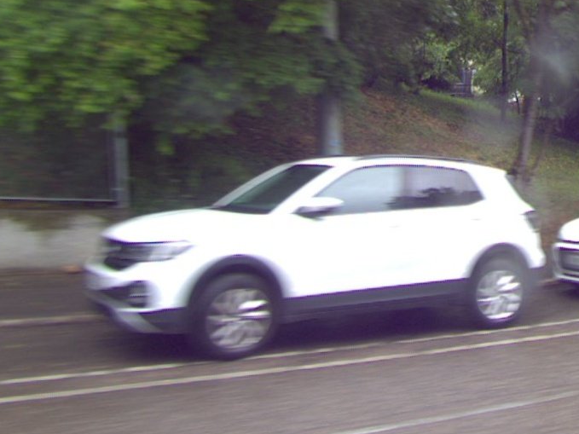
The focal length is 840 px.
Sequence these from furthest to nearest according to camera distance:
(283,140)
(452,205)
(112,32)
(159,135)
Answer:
(283,140)
(159,135)
(112,32)
(452,205)

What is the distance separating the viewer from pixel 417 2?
15533mm

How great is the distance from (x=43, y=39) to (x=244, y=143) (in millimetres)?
7824

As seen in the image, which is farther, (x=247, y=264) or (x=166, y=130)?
(x=166, y=130)

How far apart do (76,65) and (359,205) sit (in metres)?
3.56

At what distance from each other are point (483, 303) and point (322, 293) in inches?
68.8

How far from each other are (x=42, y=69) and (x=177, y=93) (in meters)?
1.29

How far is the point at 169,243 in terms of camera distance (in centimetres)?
672

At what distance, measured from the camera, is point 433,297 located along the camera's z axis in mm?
7474

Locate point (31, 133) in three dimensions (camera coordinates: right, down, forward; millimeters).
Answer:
(-3161, -1052, 11790)

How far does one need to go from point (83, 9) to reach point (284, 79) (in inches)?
84.7

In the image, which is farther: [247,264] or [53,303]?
[53,303]

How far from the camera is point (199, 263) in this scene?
22.3 feet

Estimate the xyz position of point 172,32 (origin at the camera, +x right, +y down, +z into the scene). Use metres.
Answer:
(-1.14, -1.80, 8.97)

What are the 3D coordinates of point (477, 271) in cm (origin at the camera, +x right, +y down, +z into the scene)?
(171, 50, 761)

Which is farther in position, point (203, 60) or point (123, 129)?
point (123, 129)

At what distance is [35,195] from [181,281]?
4529mm

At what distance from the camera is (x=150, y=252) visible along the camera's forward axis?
22.2 ft

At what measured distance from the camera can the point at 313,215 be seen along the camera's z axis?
7083 mm

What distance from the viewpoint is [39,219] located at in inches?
400

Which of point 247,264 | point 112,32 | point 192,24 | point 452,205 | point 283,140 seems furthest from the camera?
point 283,140

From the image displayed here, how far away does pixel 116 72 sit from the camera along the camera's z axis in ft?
32.8

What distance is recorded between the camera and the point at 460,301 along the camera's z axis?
25.4ft
